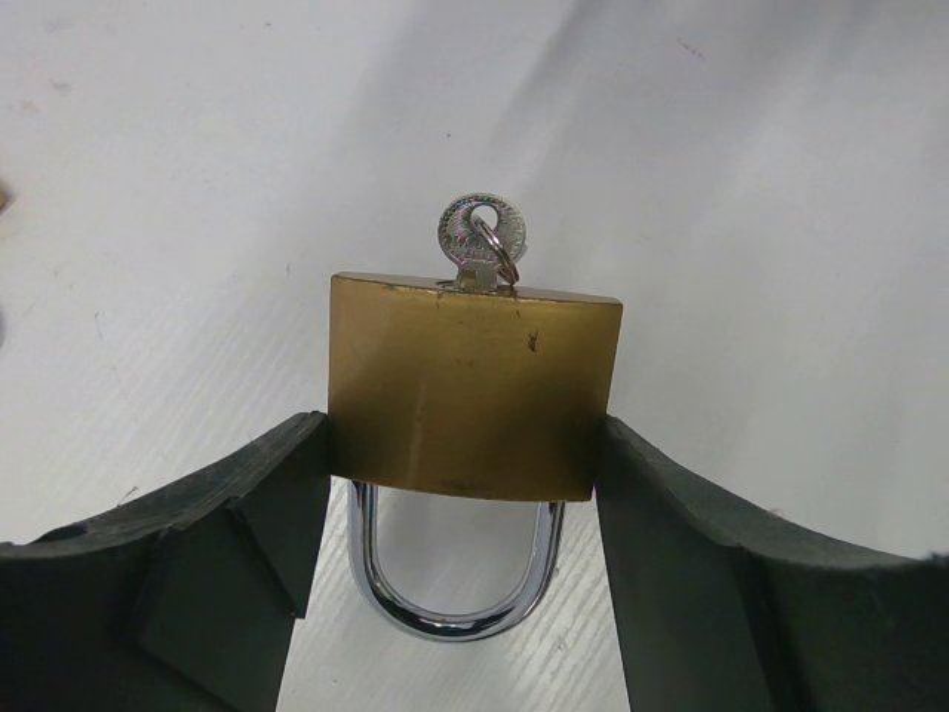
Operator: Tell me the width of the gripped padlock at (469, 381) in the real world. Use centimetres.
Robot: Roughly 6.5 centimetres.
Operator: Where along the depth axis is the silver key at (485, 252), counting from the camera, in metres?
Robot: Roughly 0.141 metres.
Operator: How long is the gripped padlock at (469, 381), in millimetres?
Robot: Roughly 115 millimetres.
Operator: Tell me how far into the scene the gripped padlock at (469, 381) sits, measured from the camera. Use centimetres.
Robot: Roughly 13.0 centimetres.
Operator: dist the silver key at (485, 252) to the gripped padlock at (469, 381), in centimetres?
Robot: Roughly 3.3 centimetres.
